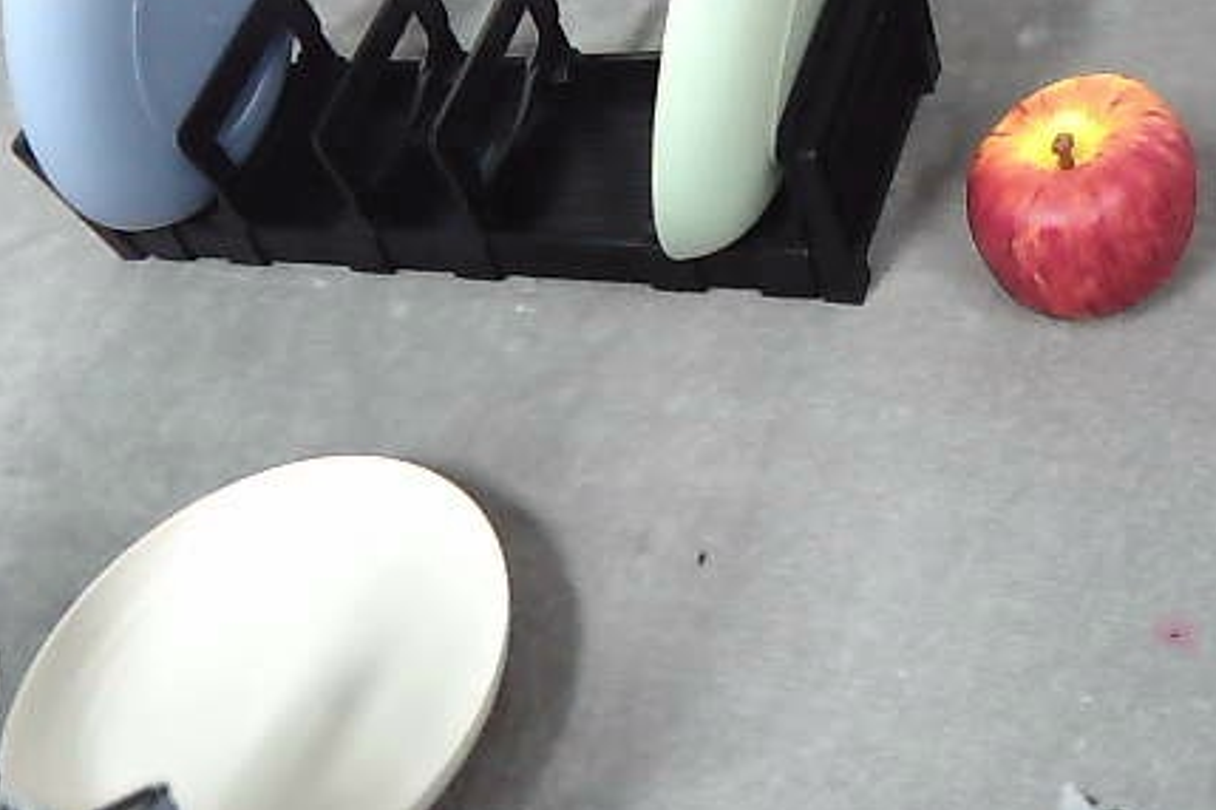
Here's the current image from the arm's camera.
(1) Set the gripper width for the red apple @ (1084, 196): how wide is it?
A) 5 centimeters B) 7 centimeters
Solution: B
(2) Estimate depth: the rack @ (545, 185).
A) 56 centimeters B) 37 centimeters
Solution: A
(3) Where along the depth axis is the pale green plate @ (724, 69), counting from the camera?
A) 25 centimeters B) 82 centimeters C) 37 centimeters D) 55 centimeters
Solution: C
